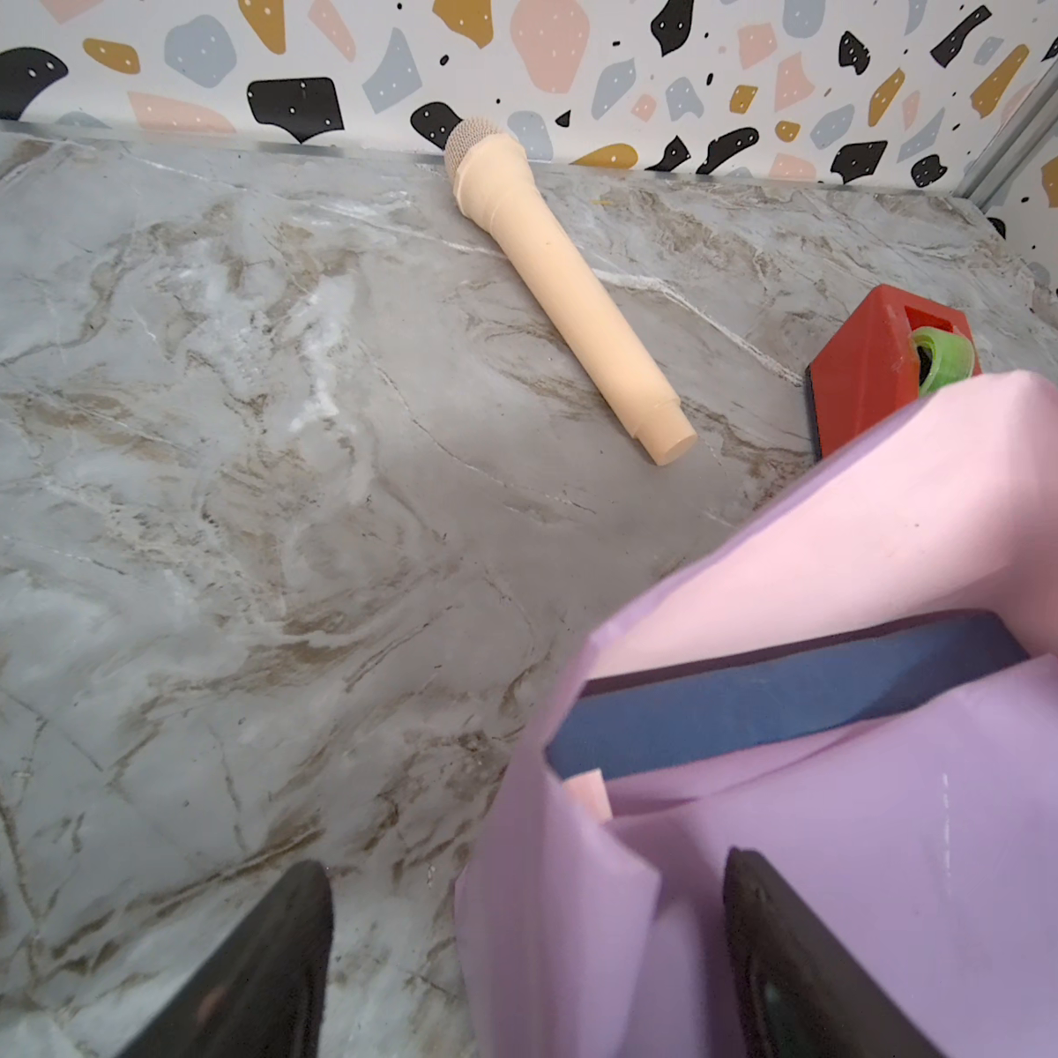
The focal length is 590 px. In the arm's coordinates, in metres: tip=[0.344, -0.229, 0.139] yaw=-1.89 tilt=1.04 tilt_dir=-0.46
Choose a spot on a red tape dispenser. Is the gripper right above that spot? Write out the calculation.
Red tape dispenser: pixel (864, 376)
Spot straight below the gripper: (435, 933)
Error right in the image ≈ 0.211 m
Error up in the image ≈ 0.247 m
Image right, in the arm's axes = (cos(yaw), sin(yaw)) = (cos(-1.89), sin(-1.89)) = (-0.314, -0.949)
Image up, in the arm's axes = (-sin(yaw), cos(yaw)) = (0.949, -0.314)
Move = error right × image right + error up × image up = 0.211 × (-0.314, -0.949) + 0.247 × (0.949, -0.314) = (0.168, -0.278) m
New position = tip + move = (0.344, -0.229) + (0.168, -0.278) = (0.512, -0.507) m
Length of the move = √(0.168² + (-0.278)²) = 0.325 m
Lined up (within 0.02 m)? 0.325 ≥ 0.02, so no
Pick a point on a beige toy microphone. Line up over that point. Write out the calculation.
Beige toy microphone: pixel (566, 294)
Spot straight below the gripper: (435, 933)
Error right in the image ≈ 0.045 m
Error up in the image ≈ 0.284 m
Image right, in the arm's axes = (cos(yaw), sin(yaw)) = (cos(-1.89), sin(-1.89)) = (-0.314, -0.949)
Image up, in the arm's axes = (-sin(yaw), cos(yaw)) = (0.949, -0.314)
Move = error right × image right + error up × image up = 0.045 × (-0.314, -0.949) + 0.284 × (0.949, -0.314) = (0.255, -0.132) m
New position = tip + move = (0.344, -0.229) + (0.255, -0.132) = (0.599, -0.361) m
Length of the move = √(0.255² + (-0.132)²) = 0.287 m
Lined up before the move (within 0.02 m)? 0.287 ≥ 0.02, so no
